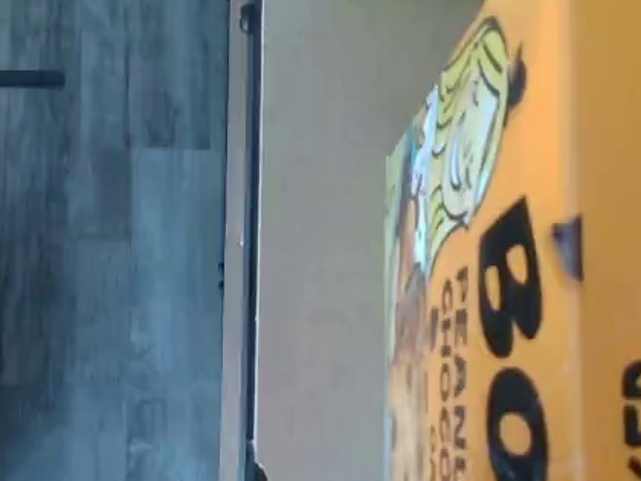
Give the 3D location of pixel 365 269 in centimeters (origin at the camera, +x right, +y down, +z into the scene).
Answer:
(1.3, 0.8, 25.6)

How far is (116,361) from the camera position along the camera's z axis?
3.052 ft

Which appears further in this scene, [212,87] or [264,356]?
[212,87]

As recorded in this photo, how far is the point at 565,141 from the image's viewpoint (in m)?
0.116

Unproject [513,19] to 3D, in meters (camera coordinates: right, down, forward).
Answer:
(0.029, -0.033, 0.140)

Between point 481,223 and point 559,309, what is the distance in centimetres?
3.8

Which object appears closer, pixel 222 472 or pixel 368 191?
pixel 368 191

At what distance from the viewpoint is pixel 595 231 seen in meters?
0.113

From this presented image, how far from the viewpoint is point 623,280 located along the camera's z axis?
11.3cm

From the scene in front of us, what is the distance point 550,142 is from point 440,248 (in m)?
0.061

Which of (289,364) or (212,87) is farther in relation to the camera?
(212,87)

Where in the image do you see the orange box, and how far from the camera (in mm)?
[635, 278], 113 mm

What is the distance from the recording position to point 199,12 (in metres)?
1.002

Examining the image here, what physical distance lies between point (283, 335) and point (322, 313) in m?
0.012

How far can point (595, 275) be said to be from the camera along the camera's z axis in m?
0.113

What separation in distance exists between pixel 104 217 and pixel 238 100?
190 mm

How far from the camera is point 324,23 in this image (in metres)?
0.269

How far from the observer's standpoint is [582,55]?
117 mm
